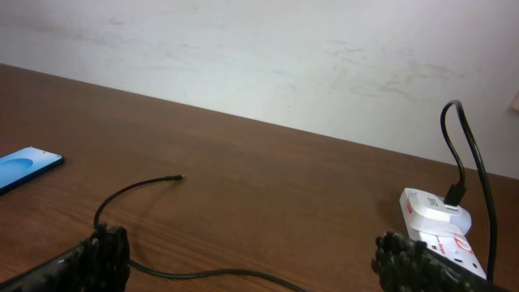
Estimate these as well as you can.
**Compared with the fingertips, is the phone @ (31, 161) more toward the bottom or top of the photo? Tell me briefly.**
The phone @ (31, 161) is closer to the top edge than the fingertips.

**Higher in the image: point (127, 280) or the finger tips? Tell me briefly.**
The finger tips are higher in the image.

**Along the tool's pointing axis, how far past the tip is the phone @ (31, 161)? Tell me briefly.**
I'd say 26.6 centimeters.

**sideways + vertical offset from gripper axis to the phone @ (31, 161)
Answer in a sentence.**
It's 33.6 centimeters left and 11.1 centimeters down in the gripper's frame.

